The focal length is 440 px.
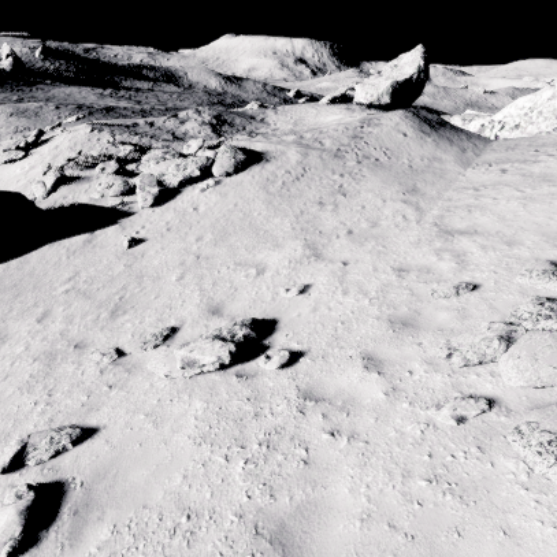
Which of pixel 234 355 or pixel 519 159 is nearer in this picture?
pixel 234 355

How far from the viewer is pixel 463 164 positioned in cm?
1645

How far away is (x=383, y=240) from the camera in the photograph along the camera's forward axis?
10.9 meters

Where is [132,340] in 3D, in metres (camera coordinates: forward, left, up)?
(9.02, 2.97, -1.30)

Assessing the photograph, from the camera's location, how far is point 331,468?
475 centimetres

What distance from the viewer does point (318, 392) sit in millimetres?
6099

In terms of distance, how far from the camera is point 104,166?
1881 centimetres

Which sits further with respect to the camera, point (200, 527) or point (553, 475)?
point (200, 527)

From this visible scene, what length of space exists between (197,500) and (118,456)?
1.62 meters

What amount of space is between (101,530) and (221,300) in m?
5.59

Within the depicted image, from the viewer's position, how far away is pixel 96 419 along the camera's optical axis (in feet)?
22.3

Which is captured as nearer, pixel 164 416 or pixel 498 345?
pixel 498 345

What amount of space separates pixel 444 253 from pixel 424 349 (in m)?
3.64

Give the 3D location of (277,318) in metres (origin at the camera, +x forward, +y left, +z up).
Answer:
(8.45, 0.01, -0.80)

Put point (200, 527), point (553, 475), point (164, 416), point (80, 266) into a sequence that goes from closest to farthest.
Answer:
point (553, 475), point (200, 527), point (164, 416), point (80, 266)

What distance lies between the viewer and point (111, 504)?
5.12m

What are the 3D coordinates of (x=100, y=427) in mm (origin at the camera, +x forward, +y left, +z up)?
(6575, 2694, -2291)

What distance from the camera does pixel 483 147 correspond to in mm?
18805

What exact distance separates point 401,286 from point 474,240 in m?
2.48

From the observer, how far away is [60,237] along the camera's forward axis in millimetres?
15404

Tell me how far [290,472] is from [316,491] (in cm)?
45

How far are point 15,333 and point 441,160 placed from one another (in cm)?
1481

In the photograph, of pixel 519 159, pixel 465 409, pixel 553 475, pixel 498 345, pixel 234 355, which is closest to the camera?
pixel 553 475
